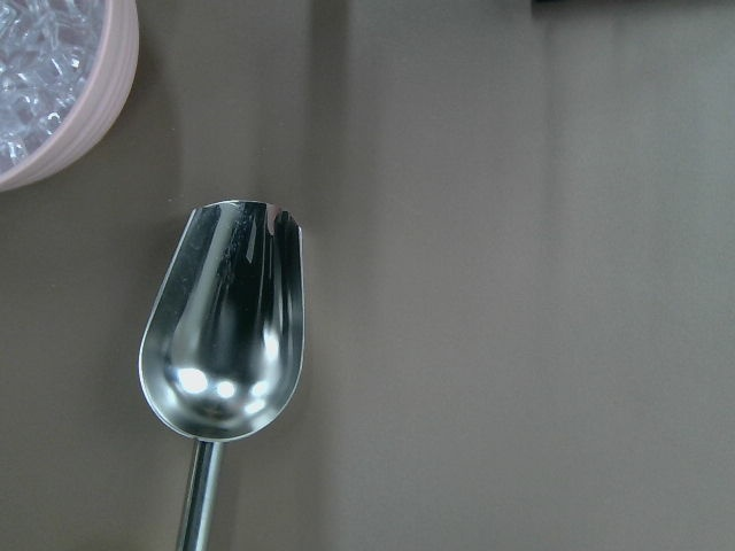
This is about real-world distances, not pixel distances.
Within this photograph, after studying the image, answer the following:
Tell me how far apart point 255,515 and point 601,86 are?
0.37m

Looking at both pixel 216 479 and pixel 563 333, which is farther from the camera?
pixel 563 333

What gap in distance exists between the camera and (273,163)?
1.153 feet

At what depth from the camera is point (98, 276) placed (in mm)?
361

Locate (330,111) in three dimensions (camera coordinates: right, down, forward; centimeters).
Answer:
(-2.5, -10.6, 34.8)

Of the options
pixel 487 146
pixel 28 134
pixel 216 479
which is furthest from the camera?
pixel 487 146

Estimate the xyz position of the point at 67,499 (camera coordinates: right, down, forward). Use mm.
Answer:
(-211, 159, 371)

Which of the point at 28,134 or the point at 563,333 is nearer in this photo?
the point at 28,134

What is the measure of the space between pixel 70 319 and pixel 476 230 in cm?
28.1

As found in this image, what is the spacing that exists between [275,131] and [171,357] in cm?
15.9

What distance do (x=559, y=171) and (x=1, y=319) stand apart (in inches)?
15.35

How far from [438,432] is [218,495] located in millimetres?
157

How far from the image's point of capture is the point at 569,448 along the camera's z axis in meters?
0.35

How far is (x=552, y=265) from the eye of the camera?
347 millimetres

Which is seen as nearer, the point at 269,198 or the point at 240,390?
the point at 240,390

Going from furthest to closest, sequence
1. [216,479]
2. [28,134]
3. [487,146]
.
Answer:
[487,146] > [216,479] > [28,134]

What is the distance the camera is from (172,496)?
0.37 metres

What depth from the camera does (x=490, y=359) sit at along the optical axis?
35.3cm

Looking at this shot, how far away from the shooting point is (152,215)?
0.36 meters

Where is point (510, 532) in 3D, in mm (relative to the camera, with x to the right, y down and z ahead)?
(96, 175, 359)

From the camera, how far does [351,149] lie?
0.35 metres

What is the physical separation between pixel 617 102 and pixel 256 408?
297 mm

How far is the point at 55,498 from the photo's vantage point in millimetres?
371
